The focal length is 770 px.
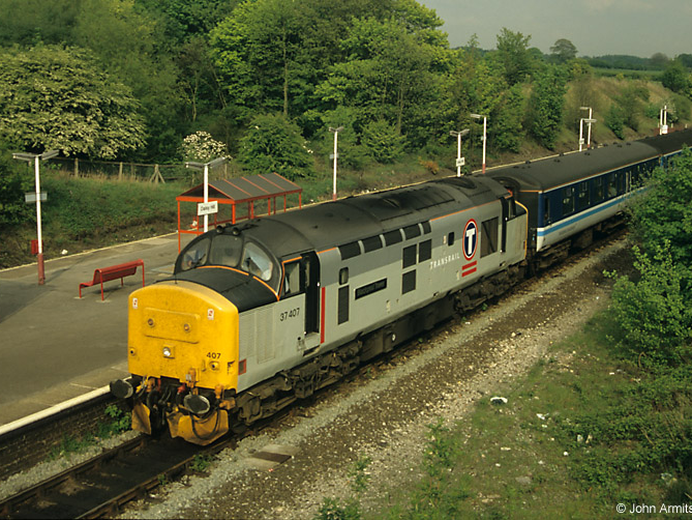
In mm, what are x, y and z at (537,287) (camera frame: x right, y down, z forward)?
(6200, 888, 25018)

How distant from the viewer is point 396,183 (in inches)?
1963

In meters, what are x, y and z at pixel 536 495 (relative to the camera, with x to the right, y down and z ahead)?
(2.93, 3.62, 11.89)

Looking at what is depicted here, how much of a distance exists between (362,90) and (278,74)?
309 inches

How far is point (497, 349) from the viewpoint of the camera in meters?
19.1

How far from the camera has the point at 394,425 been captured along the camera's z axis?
14699 mm

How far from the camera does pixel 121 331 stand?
1882 centimetres

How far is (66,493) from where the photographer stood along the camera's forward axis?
39.3 ft

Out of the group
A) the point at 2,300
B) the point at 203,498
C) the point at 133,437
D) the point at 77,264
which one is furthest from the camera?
the point at 77,264

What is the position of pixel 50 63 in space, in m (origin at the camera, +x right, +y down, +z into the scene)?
(-14.50, -9.61, 37.97)

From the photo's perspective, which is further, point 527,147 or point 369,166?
point 527,147

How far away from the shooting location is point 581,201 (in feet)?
92.7

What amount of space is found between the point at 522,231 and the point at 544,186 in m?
1.84

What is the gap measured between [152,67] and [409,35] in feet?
67.7

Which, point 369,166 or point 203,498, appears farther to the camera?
point 369,166

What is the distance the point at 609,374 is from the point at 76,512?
11.4 meters

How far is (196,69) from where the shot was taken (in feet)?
208

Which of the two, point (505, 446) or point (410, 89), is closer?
point (505, 446)

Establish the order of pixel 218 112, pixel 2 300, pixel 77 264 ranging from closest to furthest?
pixel 2 300, pixel 77 264, pixel 218 112

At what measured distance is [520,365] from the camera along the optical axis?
1798 cm

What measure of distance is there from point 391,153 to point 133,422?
137 feet

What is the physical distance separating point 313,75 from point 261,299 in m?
50.0

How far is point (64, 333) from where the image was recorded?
18735 millimetres
